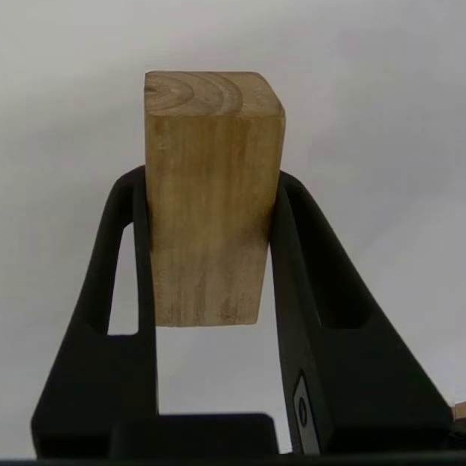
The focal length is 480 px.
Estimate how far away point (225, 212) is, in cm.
11.1
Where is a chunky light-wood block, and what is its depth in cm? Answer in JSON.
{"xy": [237, 167], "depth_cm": 10.5}
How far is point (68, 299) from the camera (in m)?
0.264
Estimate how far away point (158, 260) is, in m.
0.117
